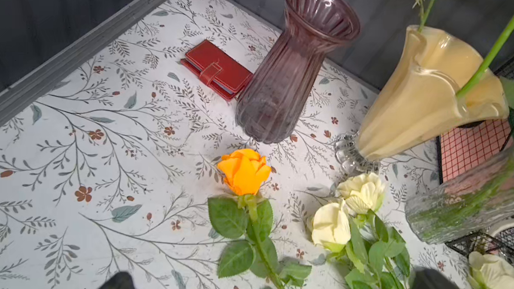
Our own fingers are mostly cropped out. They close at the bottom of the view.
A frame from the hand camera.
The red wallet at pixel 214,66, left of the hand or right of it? left
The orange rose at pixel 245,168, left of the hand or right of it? left
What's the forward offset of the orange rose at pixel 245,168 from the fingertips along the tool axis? roughly 9.5 inches
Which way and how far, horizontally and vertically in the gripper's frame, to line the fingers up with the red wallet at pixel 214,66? left: 3.8 inches, then down: 2.1 inches
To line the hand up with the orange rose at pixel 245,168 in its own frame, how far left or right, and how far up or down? left: 1.3 inches, then down: 5.1 inches
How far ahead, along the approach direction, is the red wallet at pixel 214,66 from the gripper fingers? roughly 16.0 inches
